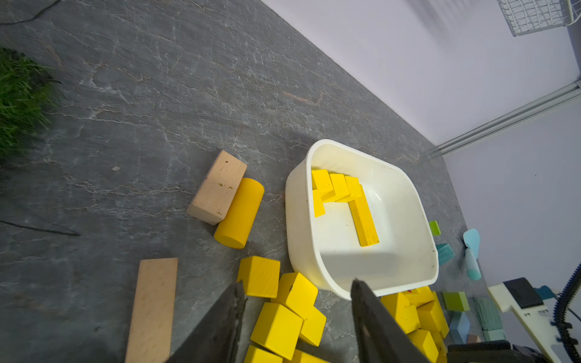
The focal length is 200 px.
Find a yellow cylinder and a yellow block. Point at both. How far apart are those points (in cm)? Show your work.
Yellow cylinder: at (233, 231), depth ≈ 18.2 cm
Yellow block: at (277, 328), depth ≈ 17.3 cm
Gap in the image plane ≈ 8.5 cm
Depth gap = 18.2 - 17.3 = 0.9 cm
Straight-line distance = √(gap in the image plane² + depth gap²) = √(8.5² + 0.9²) = 8.5 cm
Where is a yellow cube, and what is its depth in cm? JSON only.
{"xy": [297, 291], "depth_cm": 19.5}
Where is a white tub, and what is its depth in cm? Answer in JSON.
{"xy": [396, 265], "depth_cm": 34.0}
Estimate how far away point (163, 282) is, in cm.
15.1
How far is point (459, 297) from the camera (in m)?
0.384
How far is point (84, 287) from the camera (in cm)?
13.8
